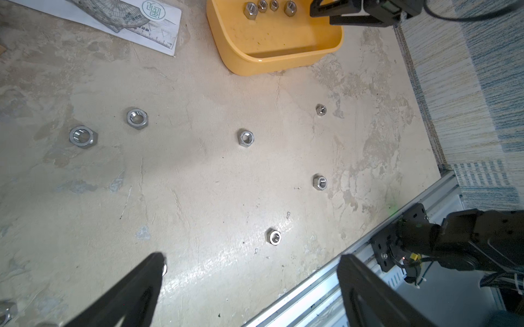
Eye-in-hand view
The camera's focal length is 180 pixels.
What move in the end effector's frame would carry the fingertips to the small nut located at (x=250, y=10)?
Left: 0.3 inches / up: 6.4 inches / forward: 13.5 inches.
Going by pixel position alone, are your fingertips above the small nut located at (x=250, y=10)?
No.
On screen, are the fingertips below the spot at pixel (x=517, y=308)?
No.
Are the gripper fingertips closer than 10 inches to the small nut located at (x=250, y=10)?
No.
